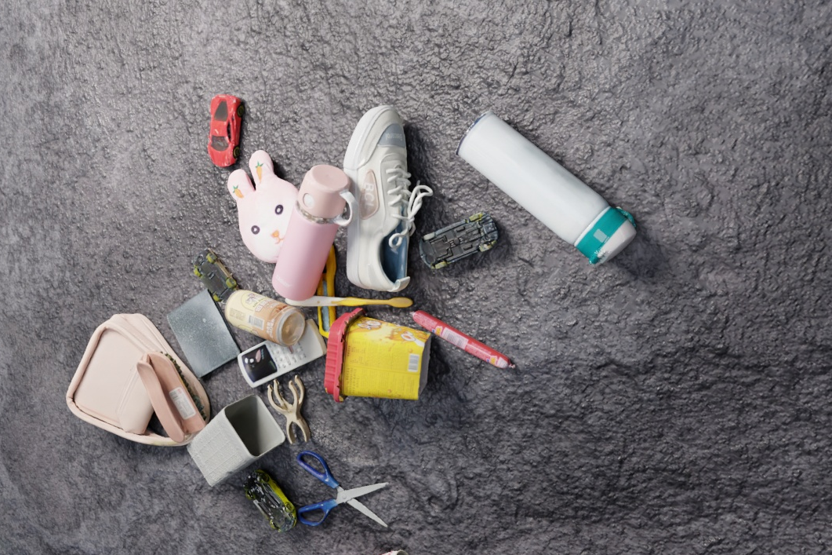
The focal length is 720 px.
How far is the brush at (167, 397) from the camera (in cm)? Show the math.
Edge pixels: (146, 354), (194, 435)
Physical size parallel to the image plane: about 14.5 cm
Size in pixels = sqrt((194 - 146)^2 + (435 - 354)^2) = 94 px
Depth = focal length * physical size / size in pixels = 720 * 14.5 / 94 = 111.1 cm
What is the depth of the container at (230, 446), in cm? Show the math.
Edge pixels: (195, 463), (271, 413)
Physical size parallel to the image plane: about 14.0 cm
Size in pixels = sqrt((271 - 195)^2 + (463 - 413)^2) = 91 px
Depth = focal length * physical size / size in pixels = 720 * 14.0 / 91 = 110.8 cm
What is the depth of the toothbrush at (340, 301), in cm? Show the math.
Edge pixels: (284, 300), (413, 302)
Physical size parallel to the image plane: about 18.1 cm
Size in pixels = sqrt((413 - 284)^2 + (302 - 300)^2) = 129 px
Depth = focal length * physical size / size in pixels = 720 * 18.1 / 129 = 101.0 cm
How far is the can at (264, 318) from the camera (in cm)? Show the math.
Edge pixels: (224, 303), (303, 332)
Physical size parallel to the image plane: about 12.4 cm
Size in pixels = sqrt((303 - 224)^2 + (332 - 303)^2) = 84 px
Depth = focal length * physical size / size in pixels = 720 * 12.4 / 84 = 106.3 cm
